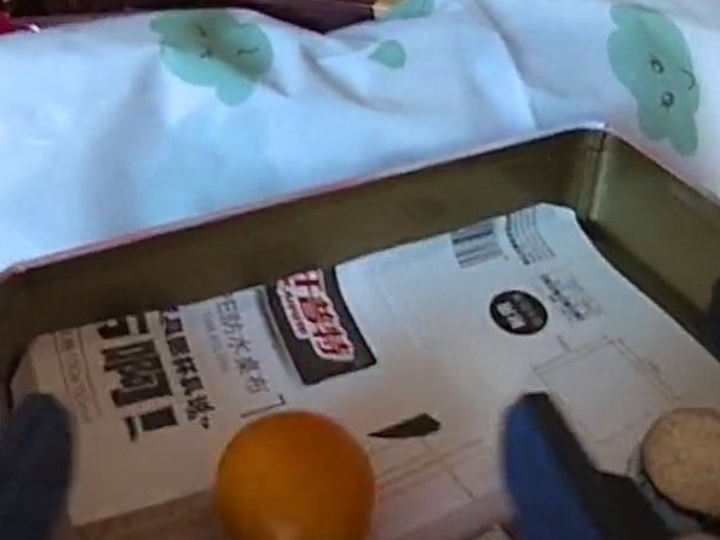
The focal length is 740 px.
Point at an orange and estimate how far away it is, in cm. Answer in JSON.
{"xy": [294, 487], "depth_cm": 14.5}
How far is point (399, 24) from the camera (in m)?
0.269
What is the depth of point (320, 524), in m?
0.142
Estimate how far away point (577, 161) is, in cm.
24.1
